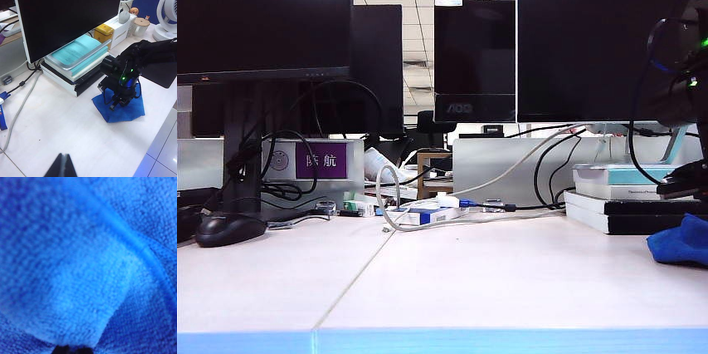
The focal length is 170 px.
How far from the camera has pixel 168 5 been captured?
833mm

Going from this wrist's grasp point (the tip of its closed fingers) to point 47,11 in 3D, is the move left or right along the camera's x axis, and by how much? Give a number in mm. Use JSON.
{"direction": "left", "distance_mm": 103}

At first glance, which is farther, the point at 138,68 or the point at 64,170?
the point at 138,68

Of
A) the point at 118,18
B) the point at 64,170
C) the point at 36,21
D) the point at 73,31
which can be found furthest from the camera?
the point at 118,18

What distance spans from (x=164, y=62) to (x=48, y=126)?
0.417 meters

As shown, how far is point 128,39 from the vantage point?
1039 mm

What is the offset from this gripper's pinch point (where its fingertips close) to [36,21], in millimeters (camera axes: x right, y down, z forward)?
(-131, -225, 370)

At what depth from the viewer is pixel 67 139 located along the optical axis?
560 mm

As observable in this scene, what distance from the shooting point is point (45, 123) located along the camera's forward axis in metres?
0.592

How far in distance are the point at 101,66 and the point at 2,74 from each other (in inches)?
16.26

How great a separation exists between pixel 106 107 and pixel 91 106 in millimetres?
60

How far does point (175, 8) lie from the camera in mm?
837

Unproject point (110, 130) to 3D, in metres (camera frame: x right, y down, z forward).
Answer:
(0.077, 0.149, 0.601)

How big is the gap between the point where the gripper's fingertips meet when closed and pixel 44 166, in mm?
461

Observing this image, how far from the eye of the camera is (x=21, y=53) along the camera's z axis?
69.2 cm

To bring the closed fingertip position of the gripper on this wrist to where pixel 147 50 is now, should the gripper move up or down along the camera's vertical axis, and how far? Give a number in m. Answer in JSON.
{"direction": "up", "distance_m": 0.135}

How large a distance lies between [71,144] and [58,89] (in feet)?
0.826

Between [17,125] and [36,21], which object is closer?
[36,21]

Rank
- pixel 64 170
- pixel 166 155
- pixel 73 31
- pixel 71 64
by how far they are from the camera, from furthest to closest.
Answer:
pixel 166 155
pixel 71 64
pixel 73 31
pixel 64 170

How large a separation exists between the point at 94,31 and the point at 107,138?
54.8 centimetres

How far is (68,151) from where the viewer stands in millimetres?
533

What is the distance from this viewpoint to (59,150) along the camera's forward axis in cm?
53.2

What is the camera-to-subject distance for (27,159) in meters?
0.503

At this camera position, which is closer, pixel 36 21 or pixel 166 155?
pixel 36 21

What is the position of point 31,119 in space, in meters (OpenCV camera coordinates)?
(-0.208, 0.113, 0.597)

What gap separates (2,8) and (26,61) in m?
0.237

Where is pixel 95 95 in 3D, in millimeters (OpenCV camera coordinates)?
(30, 30, 707)
